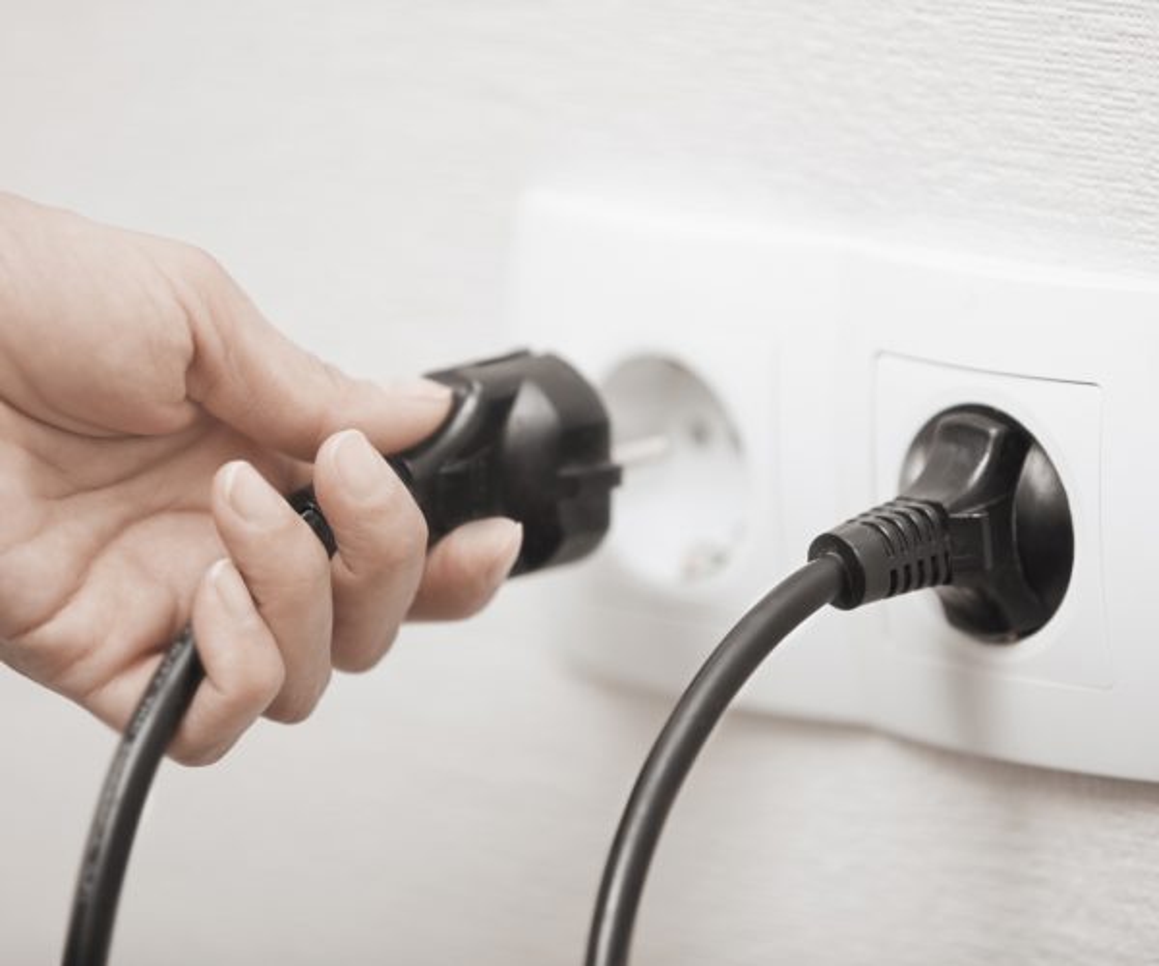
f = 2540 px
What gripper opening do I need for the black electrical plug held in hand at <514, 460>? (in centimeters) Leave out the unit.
3.6

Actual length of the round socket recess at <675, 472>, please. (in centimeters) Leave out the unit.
4.1

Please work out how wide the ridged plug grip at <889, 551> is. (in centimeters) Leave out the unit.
1.4

